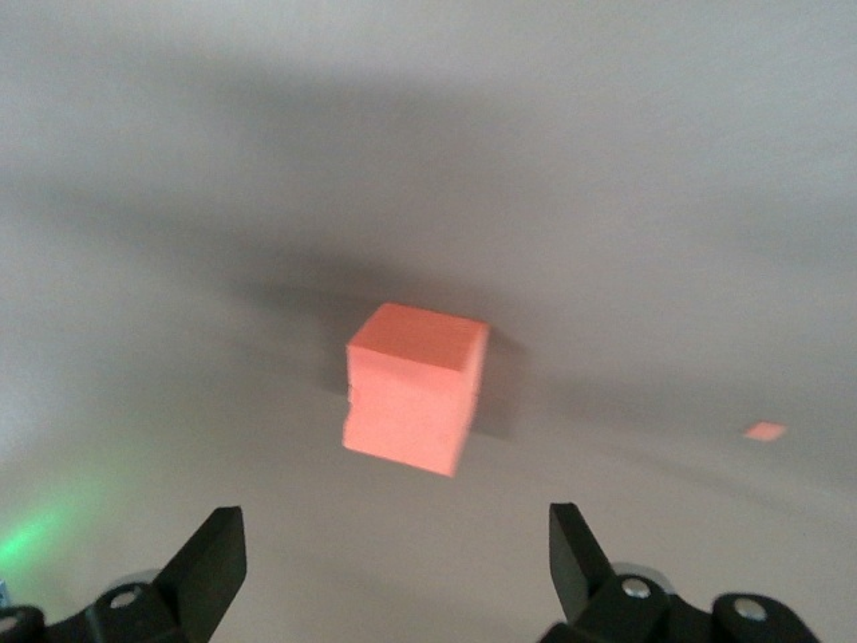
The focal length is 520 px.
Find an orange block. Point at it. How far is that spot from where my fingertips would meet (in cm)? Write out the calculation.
Where the fingertips would meet: pixel (397, 512), depth ≈ 16.4 cm
Orange block: pixel (415, 361), depth ≈ 24.6 cm
Forward = object depth - fingertip depth = 24.6 - 16.4 = 8.2 cm
Right of the fingertips ≈ 0.3 cm
Down from the fingertips ≈ -4.2 cm
Straight-line distance = sqrt(forward^2 + right^2 + down^2) = sqrt(8.2^2 + 0.3^2 + (-4.2)^2) = 9.2 cm
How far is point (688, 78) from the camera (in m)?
0.225
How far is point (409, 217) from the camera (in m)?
0.282
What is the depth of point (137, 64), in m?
0.283
